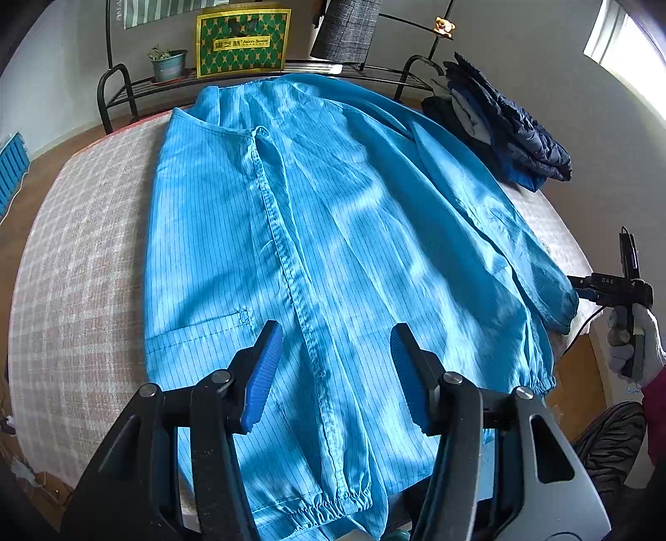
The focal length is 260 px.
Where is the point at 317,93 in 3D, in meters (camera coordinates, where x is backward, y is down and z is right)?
(-0.462, -0.365, -0.036)

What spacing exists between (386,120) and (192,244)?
411mm

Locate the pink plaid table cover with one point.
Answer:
(79, 266)

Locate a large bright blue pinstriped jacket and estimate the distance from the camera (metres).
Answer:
(325, 233), 0.275 metres

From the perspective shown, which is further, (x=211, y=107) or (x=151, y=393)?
(x=211, y=107)

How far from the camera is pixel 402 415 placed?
19.2cm

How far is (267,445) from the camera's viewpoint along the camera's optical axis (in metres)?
0.158

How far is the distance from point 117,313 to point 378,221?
315 mm

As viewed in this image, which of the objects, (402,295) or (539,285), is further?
(539,285)

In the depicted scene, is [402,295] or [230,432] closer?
[230,432]

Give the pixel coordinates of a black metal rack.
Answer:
(125, 88)

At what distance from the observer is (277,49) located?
2.284 feet

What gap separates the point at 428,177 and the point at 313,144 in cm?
18.0

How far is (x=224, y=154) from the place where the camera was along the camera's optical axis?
0.303 m

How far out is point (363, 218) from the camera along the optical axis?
0.298 meters

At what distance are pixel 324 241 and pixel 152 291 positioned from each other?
17.9 centimetres

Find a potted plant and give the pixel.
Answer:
(169, 65)

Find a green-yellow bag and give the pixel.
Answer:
(244, 42)

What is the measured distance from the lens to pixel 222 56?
2.137 ft

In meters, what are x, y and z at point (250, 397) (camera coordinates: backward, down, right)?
(-0.073, 0.043, -0.027)

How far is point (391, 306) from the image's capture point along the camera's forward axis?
24.5 cm

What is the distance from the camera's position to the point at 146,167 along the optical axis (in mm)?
305
